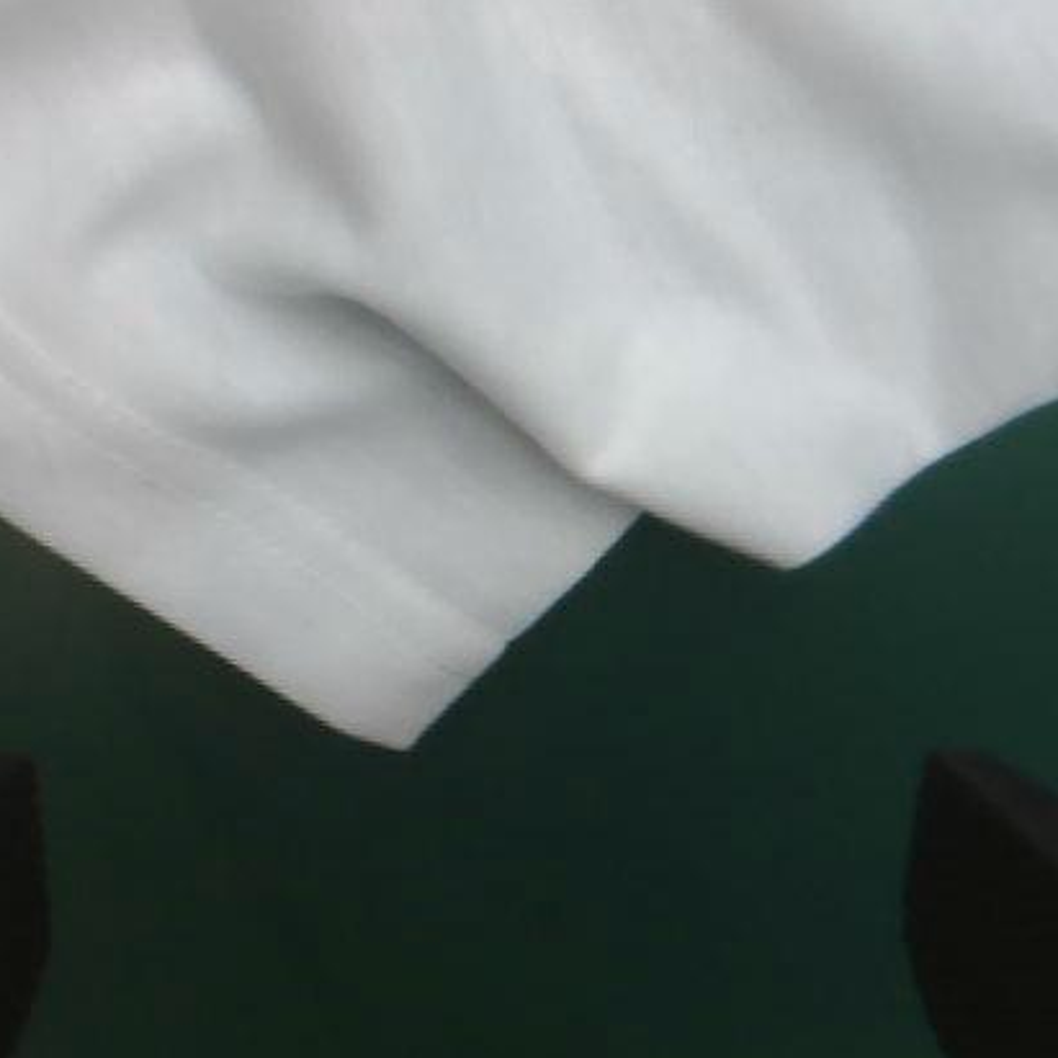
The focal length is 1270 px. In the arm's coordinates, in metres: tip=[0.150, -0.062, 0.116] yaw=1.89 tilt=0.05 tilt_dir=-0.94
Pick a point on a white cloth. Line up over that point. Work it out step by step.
White cloth: at (320, 287)
Spot straight below the gripper: (499, 638)
Error right in the picture ~ -0.020 m
Error up in the picture ~ 0.044 m
Picture right, in the arm's axes = (cos(yaw), sin(yaw)) = (cos(1.89), sin(1.89)) = (-0.314, 0.949)
Picture up, in the arm's axes = (-sin(yaw), cos(yaw)) = (-0.949, -0.314)
Move = error right * picture right + error up * picture up = -0.020 * (-0.314, 0.949) + 0.044 * (-0.949, -0.314) = (-0.035, -0.033) m
Goal = tip + move = (0.150, -0.062) + (-0.035, -0.033) = (0.115, -0.095) m
Length of the move = sqrt((-0.035)**2 + (-0.033)**2) = 0.048 m
Lined up to begin with (within 0.02 m)? 0.048 >= 0.02, so no
